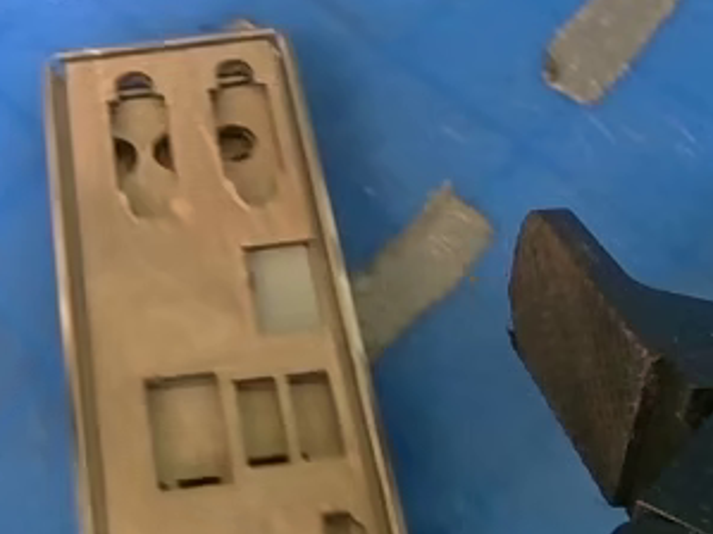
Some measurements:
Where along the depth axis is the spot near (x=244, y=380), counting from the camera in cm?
16.5 cm

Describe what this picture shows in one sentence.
A tan, box-like tray with several shaped cutouts lies on a blue surface with strips of tape, while a dark gripper finger reaches in from the right.

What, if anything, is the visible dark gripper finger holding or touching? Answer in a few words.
Nothing that can be seen

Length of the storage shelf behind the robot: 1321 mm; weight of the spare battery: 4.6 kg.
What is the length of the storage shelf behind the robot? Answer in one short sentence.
The storage shelf behind the robot is 1321 mm long.

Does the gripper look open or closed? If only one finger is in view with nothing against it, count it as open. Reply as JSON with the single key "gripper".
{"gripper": "open"}

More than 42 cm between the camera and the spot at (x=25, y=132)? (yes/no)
No

